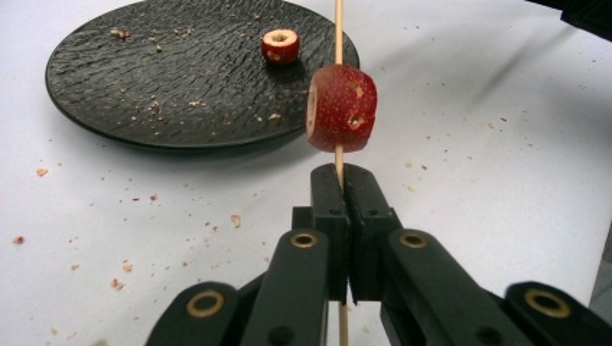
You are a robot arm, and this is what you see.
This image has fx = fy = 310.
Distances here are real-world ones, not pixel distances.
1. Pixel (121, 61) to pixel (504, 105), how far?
11.4 inches.
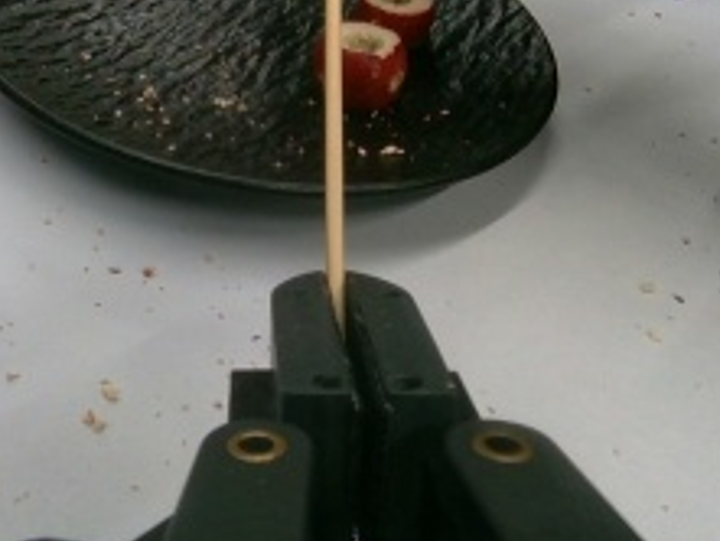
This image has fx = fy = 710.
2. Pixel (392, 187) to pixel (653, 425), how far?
3.5 inches.
